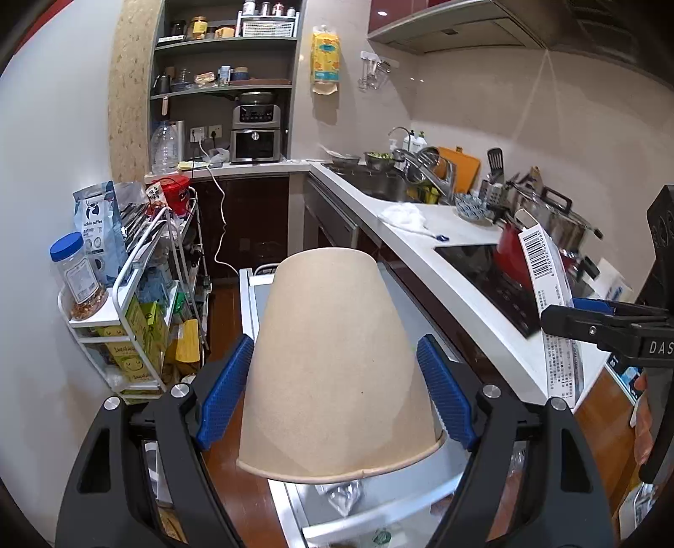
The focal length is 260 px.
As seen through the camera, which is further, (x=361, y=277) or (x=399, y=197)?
(x=399, y=197)

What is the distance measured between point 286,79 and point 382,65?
537 mm

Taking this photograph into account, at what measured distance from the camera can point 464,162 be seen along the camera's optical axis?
992mm

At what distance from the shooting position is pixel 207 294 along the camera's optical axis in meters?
1.34

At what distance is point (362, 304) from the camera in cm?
9.3

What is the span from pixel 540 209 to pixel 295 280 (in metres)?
0.50

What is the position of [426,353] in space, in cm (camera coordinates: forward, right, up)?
(9.9, 3.8, -3.2)

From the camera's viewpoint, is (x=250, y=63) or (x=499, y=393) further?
(x=250, y=63)

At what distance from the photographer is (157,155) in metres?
1.00

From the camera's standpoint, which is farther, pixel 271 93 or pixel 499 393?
pixel 271 93

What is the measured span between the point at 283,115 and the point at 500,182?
3.632 ft

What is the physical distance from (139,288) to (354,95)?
134.5 cm

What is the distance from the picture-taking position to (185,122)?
3.653 feet

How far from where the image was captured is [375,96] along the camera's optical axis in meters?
1.18

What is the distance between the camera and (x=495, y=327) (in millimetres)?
343

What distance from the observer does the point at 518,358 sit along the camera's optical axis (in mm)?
288

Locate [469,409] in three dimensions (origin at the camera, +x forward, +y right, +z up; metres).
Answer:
(0.063, 0.041, -0.041)

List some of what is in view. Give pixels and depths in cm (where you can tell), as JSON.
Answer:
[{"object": "brown paper cup", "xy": [332, 362], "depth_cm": 8.2}, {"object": "white counter", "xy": [421, 240], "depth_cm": 57.7}, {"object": "white-framed bin", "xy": [379, 506]}]
